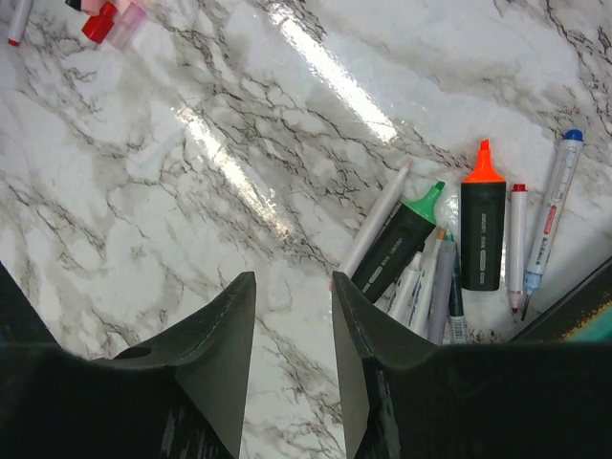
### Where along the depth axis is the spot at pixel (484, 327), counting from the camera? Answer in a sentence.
The camera is 10.4 in from the spot at pixel (484, 327).

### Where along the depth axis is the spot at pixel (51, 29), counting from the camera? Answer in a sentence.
The camera is 13.2 in from the spot at pixel (51, 29).

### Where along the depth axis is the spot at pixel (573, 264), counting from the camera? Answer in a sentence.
The camera is 9.6 in from the spot at pixel (573, 264).

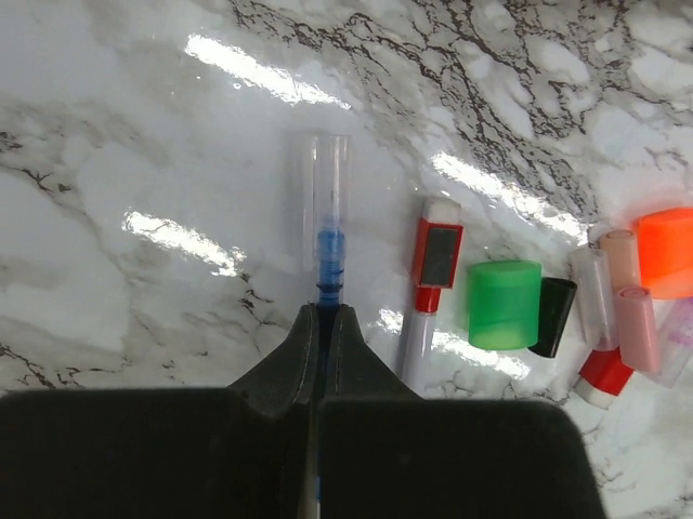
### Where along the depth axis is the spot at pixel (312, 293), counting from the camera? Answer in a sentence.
The camera is 6.2 in from the spot at pixel (312, 293).

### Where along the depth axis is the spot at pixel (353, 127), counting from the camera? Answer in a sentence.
The camera is 5.6 in from the spot at pixel (353, 127).

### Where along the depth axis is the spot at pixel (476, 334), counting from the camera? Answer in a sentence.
The camera is 6.2 in from the spot at pixel (476, 334).

